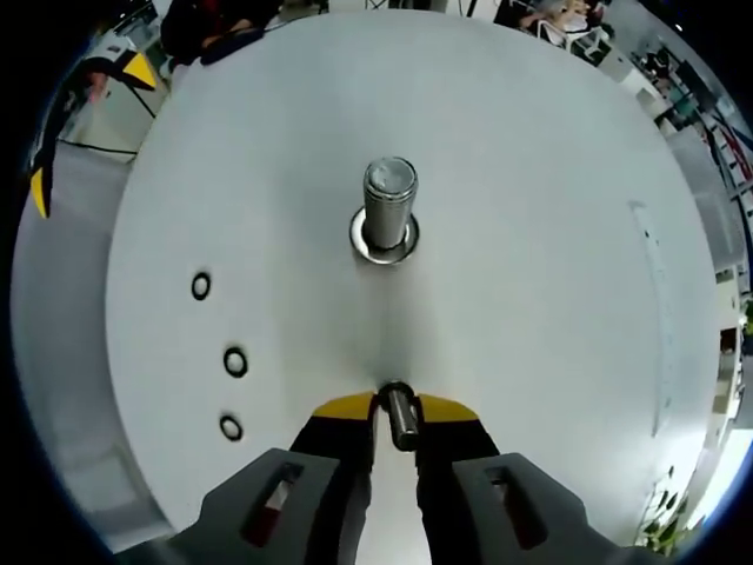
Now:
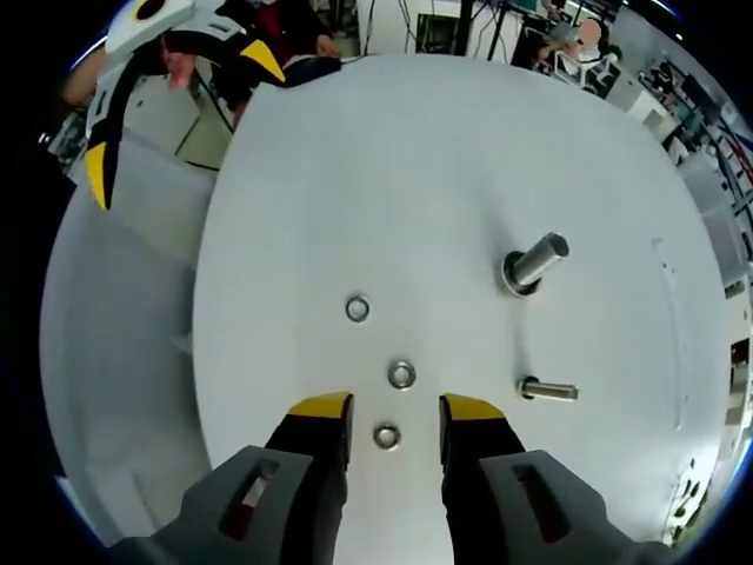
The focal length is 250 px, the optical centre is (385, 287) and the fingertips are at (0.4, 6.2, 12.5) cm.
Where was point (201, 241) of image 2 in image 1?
[113, 236]
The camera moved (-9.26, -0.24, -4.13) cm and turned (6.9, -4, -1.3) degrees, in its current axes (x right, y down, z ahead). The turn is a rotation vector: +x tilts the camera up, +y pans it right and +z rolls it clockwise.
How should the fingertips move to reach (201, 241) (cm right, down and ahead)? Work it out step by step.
Same point in image 1: (113, 236)
Lens distortion: too large to triangulate
Depth by eye: about 20.1 cm
Right of the camera: about -18.6 cm
Down from the camera: about -4.7 cm
From the fingertips = (right, down, depth) - fingertips = (-18.6, -4.7, 20.1) - (0.4, 6.2, 12.5) = (-19.0, -10.9, 7.6) cm
Between the fingers? no
